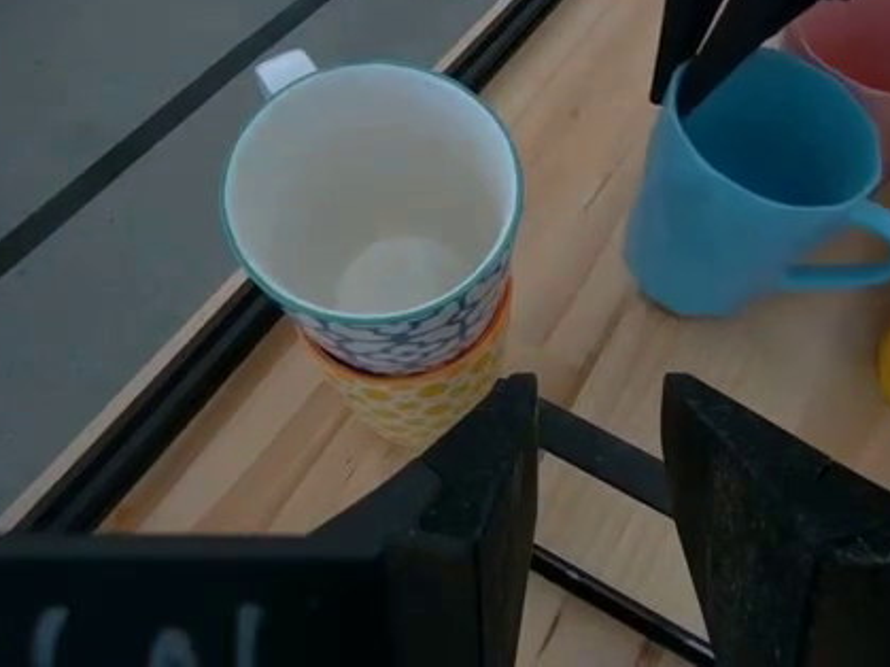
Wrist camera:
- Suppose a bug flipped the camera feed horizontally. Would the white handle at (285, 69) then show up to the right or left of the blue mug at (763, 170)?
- right
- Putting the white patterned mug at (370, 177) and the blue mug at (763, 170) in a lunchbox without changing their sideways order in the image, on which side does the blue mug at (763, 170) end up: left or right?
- right
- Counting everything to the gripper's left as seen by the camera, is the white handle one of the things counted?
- yes
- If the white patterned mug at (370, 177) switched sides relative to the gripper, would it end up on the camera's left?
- no
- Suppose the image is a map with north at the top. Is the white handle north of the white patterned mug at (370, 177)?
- yes
